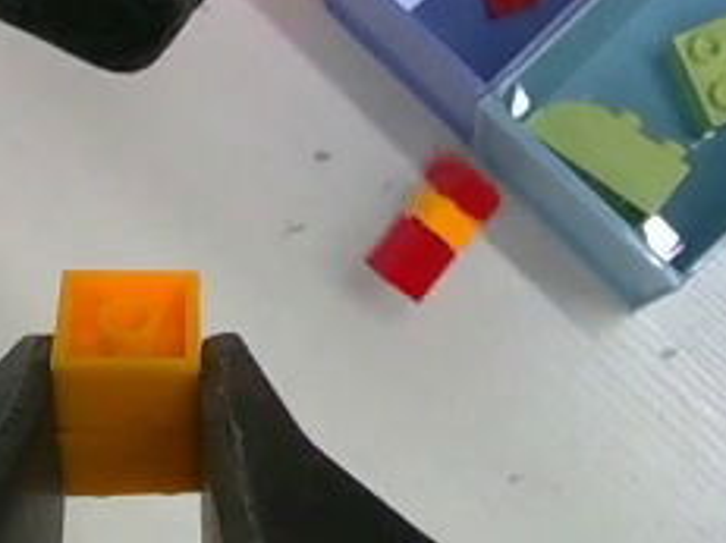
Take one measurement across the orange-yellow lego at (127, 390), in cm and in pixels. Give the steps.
Real size ≈ 2.5 cm
Edges: (127, 274), (127, 494)
Apparent size = 494 - 274 = 220 px
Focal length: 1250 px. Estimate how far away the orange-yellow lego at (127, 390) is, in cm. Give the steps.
Depth = focal length · real size / apparent size = 1250 · 2.5 / 220 = 14.2 cm
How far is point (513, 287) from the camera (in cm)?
40.9
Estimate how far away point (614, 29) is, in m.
0.41
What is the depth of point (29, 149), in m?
0.45
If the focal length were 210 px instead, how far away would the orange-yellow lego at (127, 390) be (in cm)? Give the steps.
Depth = focal length · real size / apparent size = 210 · 2.5 / 220 = 2.4 cm
